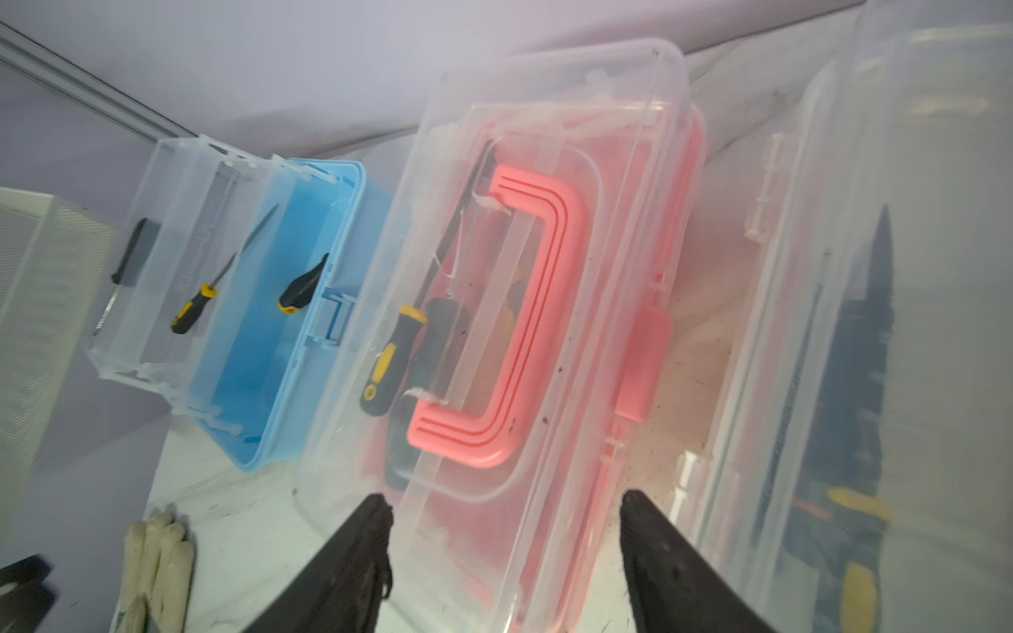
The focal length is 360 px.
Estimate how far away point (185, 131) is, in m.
0.521
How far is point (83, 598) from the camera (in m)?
0.459
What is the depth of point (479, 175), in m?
0.188
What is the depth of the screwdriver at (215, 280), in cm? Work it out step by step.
Actual size ~ 15.7 cm
Edge pixels: (175, 333), (274, 205)
Size in pixels = sqrt((274 - 175)**2 + (333 - 205)**2) = 162 px
Depth = focal length * actual size / size in pixels = 360 * 15.7 / 162 = 34.9 cm
